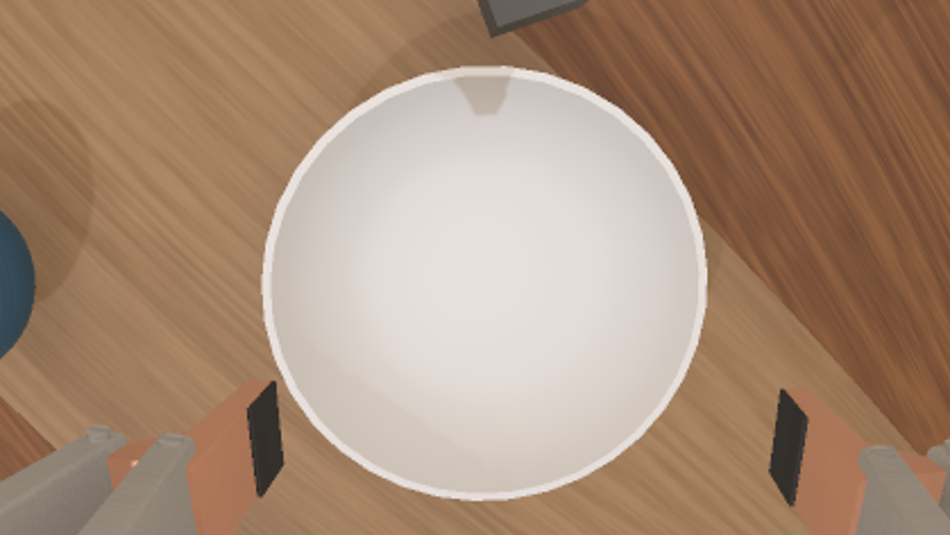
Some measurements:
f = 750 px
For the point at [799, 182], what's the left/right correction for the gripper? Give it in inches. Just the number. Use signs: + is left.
-4.2
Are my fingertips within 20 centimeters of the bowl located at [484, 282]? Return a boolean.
True
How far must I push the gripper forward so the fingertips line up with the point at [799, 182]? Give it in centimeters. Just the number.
14.1
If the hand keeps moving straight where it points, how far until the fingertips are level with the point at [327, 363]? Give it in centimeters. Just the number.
9.8
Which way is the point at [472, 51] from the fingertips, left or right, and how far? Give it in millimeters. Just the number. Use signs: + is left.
+20
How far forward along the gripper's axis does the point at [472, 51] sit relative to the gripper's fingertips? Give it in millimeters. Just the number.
126
